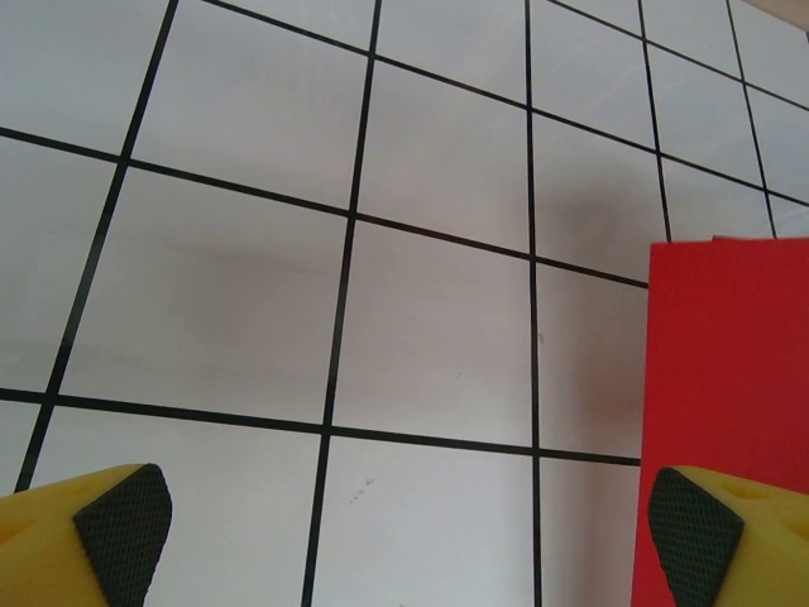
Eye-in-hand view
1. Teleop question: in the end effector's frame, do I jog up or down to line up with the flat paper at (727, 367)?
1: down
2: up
1: down
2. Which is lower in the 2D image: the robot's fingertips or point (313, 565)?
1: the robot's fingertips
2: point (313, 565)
2: point (313, 565)
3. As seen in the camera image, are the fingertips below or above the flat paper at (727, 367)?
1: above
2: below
2: below
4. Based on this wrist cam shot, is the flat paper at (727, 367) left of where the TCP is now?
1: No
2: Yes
1: No
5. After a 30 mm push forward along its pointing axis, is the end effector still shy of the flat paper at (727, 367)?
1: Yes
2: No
1: Yes
